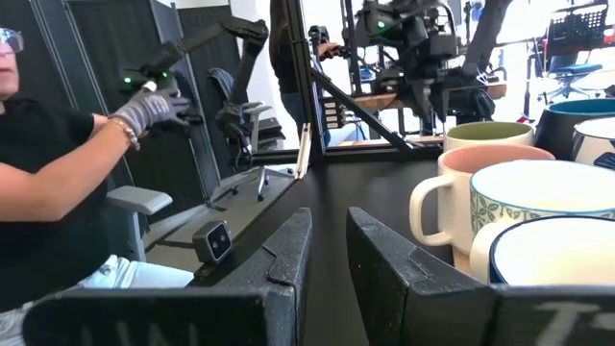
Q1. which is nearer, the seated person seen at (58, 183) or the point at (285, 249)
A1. point at (285, 249)

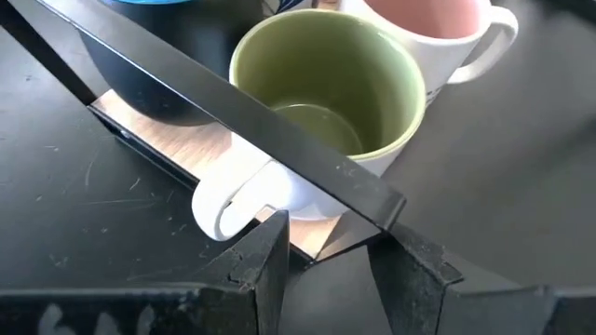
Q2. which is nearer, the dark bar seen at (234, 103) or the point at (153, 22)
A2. dark bar seen at (234, 103)

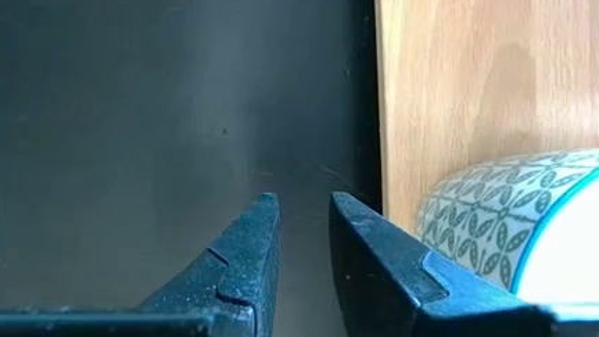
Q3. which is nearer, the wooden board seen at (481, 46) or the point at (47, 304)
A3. wooden board seen at (481, 46)

